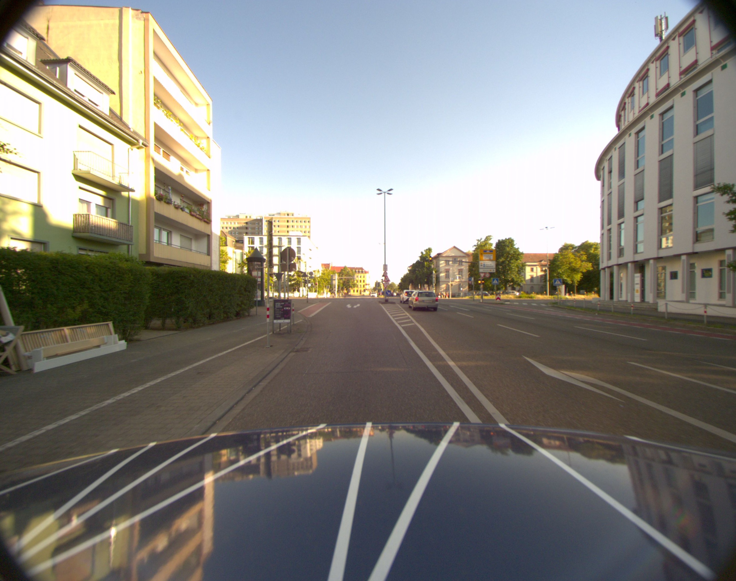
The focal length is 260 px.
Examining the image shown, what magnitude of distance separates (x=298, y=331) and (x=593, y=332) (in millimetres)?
11396

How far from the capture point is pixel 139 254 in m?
15.5

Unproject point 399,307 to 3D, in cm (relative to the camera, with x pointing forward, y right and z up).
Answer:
(2125, 246, -116)

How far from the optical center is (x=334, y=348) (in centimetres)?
761

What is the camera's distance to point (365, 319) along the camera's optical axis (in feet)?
47.5

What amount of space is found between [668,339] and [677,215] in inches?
684

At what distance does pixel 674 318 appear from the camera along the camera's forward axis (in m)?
14.0

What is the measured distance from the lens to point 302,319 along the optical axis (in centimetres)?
1514

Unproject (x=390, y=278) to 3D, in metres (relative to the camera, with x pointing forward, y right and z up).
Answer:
(28.36, 2.35, 1.61)

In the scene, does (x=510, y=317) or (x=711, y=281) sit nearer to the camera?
(x=510, y=317)

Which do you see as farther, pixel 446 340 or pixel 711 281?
pixel 711 281

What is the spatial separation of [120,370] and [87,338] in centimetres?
194

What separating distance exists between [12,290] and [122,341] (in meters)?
2.91

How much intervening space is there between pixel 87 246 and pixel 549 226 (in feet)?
211

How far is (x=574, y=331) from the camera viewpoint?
384 inches

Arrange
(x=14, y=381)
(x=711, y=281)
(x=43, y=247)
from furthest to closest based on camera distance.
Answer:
(x=711, y=281), (x=43, y=247), (x=14, y=381)

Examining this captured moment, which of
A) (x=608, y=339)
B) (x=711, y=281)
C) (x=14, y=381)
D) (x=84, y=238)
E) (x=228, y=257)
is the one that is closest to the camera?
(x=14, y=381)

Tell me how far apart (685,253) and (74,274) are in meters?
31.3

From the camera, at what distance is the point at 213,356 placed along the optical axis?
667 cm

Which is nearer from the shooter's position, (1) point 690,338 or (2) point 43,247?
(1) point 690,338

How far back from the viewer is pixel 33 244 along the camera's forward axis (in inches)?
427

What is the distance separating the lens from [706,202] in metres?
18.2

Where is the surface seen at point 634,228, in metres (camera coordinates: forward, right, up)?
(22.33, 22.91, 5.58)
